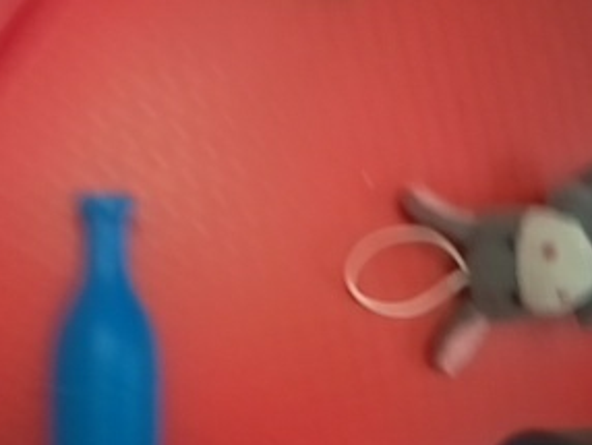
blue bottle (x, y): 108,394
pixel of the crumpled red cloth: not in this picture
